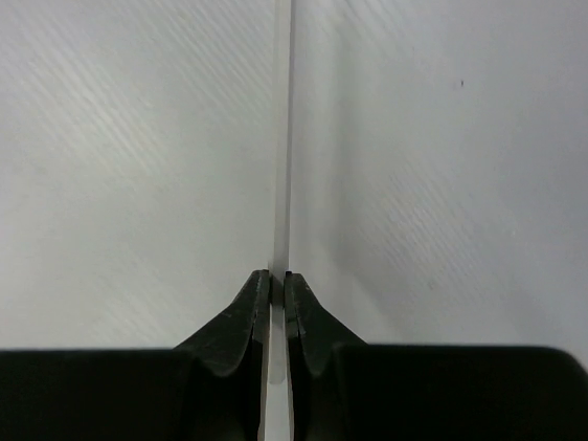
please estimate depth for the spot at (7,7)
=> 16.8 cm
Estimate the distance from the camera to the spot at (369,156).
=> 17.4 cm
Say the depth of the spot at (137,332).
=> 21.4 cm
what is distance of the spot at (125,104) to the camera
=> 17.6 cm
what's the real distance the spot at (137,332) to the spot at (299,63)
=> 15.7 cm
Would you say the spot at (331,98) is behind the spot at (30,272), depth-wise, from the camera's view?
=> no
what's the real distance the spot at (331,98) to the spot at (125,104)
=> 8.9 cm
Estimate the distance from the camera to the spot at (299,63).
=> 16.5 cm
